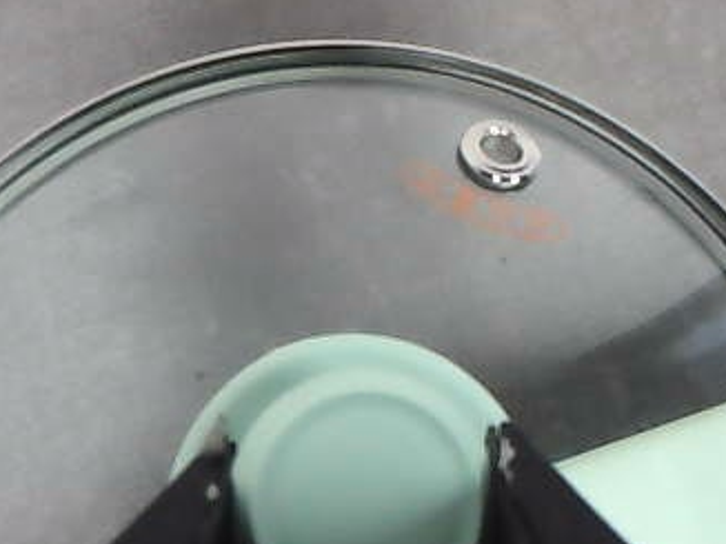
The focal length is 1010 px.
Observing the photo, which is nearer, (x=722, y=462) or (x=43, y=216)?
(x=43, y=216)

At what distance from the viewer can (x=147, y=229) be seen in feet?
0.541

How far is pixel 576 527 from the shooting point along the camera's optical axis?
0.311 feet

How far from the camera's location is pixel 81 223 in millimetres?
161

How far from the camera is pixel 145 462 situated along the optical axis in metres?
0.370

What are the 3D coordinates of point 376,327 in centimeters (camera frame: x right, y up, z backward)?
(0.3, -1.1, -20.0)

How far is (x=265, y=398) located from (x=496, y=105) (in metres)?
0.075

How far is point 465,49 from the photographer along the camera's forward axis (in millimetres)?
434

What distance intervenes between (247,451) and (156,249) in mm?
66

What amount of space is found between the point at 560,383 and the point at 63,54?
0.836 ft

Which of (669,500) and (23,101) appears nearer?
(669,500)

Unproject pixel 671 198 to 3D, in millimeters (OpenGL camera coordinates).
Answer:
(51, 12, -165)

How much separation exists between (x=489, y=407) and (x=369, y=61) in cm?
7.3

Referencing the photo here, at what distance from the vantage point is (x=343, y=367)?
0.113 m

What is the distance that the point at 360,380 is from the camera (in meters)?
0.111

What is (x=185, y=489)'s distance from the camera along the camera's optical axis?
0.342 feet

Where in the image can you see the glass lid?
[81, 356]

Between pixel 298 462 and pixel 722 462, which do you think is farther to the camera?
pixel 722 462
